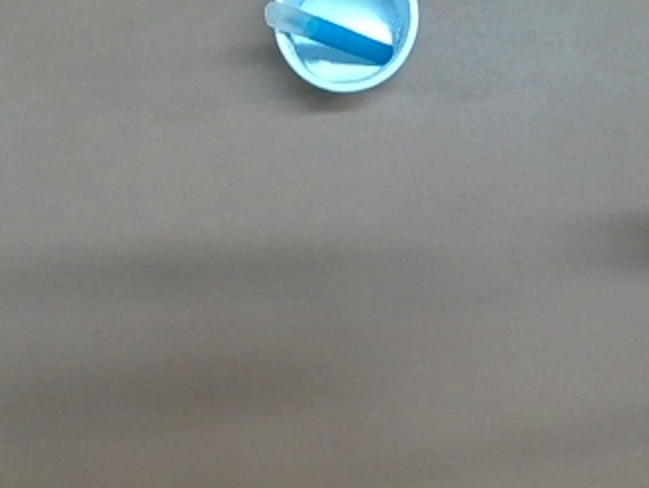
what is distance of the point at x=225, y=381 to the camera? The point at x=225, y=381 is at a depth of 623 mm.
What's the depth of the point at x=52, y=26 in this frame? The point at x=52, y=26 sits 587 mm from the camera.
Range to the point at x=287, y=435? Judging by eye, the point at x=287, y=435 is 628 mm from the camera.
